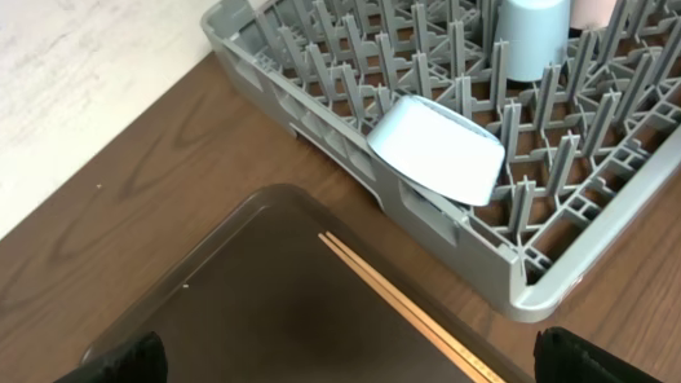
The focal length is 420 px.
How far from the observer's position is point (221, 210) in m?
0.483

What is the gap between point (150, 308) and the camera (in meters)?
0.435

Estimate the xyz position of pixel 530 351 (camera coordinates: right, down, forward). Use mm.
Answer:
(151, 127, 326)

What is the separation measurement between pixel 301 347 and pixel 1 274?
1.359 ft

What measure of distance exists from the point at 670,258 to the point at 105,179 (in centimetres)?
62.9

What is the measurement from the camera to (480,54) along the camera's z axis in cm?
47.9

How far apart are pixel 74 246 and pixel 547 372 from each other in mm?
565

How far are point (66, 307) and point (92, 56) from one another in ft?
1.001

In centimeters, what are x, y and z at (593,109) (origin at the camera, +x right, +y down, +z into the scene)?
(25.0, -8.1, 40.7)

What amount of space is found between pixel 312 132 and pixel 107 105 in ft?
1.059

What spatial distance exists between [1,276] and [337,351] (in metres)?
0.447

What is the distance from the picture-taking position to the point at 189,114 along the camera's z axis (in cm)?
58.4

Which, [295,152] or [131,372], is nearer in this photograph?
[131,372]

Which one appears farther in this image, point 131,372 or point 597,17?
point 597,17

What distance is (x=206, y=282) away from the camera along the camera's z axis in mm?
435

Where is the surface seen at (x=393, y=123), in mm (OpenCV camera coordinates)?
(42, -53, 329)

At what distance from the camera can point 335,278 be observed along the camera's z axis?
1.309 ft

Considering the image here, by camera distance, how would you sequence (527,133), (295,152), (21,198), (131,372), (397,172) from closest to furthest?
(131,372) → (397,172) → (527,133) → (295,152) → (21,198)

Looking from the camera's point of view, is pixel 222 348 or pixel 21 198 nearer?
pixel 222 348

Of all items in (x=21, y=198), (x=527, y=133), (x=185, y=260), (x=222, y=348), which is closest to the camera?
(x=222, y=348)

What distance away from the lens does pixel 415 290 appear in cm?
36.8

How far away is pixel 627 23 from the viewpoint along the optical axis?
0.444m

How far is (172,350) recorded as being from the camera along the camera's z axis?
406 millimetres
